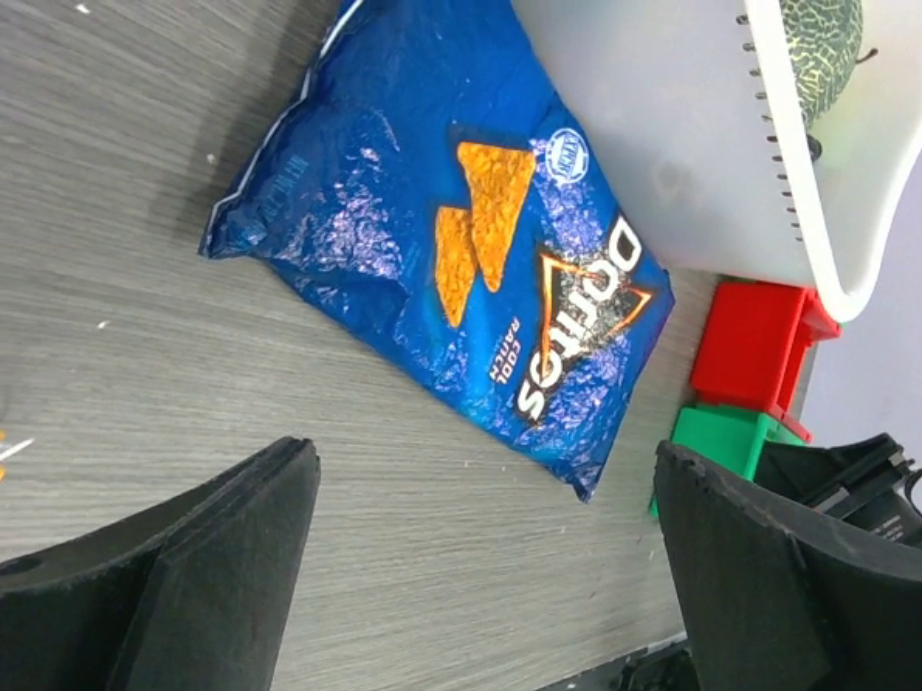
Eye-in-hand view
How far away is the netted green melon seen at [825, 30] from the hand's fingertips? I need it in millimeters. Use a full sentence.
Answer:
The straight-line distance between the gripper tips and the netted green melon seen at [825, 30] is 332 mm.
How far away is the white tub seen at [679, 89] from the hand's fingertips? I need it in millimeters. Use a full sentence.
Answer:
The straight-line distance between the gripper tips and the white tub seen at [679, 89] is 205 mm.
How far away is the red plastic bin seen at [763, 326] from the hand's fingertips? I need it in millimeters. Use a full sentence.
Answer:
The straight-line distance between the gripper tips and the red plastic bin seen at [763, 326] is 432 mm.
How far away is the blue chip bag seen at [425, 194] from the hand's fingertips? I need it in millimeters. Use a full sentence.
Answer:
The straight-line distance between the gripper tips and the blue chip bag seen at [425, 194] is 144 mm.
